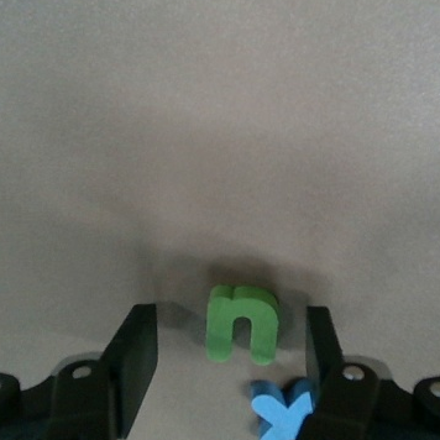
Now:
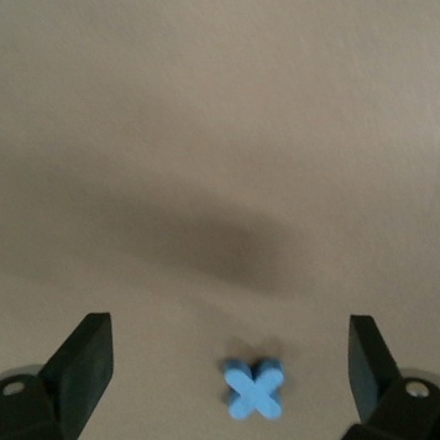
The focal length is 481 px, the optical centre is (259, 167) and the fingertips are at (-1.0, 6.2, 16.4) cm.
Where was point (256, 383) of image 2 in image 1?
[290, 410]
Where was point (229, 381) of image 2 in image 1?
[257, 409]
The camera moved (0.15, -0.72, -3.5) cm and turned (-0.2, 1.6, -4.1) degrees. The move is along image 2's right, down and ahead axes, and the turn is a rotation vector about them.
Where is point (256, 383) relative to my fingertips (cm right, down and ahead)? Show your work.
Match in image 1: (290, 410)
Lens distortion: small
Without the rotation = (290, 410) rotated by (0.2, -1.6, 4.1) degrees = (259, 409)
Parallax in y = 409 − 383 = 26 px
Pixels from centre = 409 − 167 = 242 px
Depth = (focal length × move down − pixels from centre × move ahead) / parallax = (481 × (-0.72) − 242 × (-3.5)) / 26 = (-346.32 − (-847)) / 26 = 500.68 / 26 = 19.3 cm
Right of the camera = (x − centre x) × depth / focal length = (256 − 259) × 19.3 / 481 = -0.1 cm
Down from the camera = (y − centre y) × depth / focal length = (383 − 167) × 19.3 / 481 = 8.7 cm
Offset = (right, down, depth) − fingertips = (-0.1, 8.7, 19.3) − (-1.0, 6.2, 16.4) = (0.9, 2.5, 2.9) cm
Between the fingers? no
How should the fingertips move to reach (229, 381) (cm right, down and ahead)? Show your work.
Match in image 1: (257, 409)
Lens distortion: small
Without the rotation = (257, 409) rotated by (0.2, -1.6, 4.1) degrees = (226, 406)
Parallax in y = 406 − 381 = 25 px
Pixels from centre = 406 − 167 = 239 px
Depth = (focal length × move down − pixels from centre × move ahead) / parallax = (481 × (-0.72) − 239 × (-3.5)) / 25 = (-346.32 − (-836.5)) / 25 = 490.18 / 25 = 19.6 cm
Right of the camera = (x − centre x) × depth / focal length = (229 − 259) × 19.6 / 481 = -1.2 cm
Down from the camera = (y − centre y) × depth / focal length = (381 − 167) × 19.6 / 481 = 8.7 cm
Offset = (right, down, depth) − fingertips = (-1.2, 8.7, 19.6) − (-1.0, 6.2, 16.4) = (-0.2, 2.5, 3.2) cm
Between the fingers? no
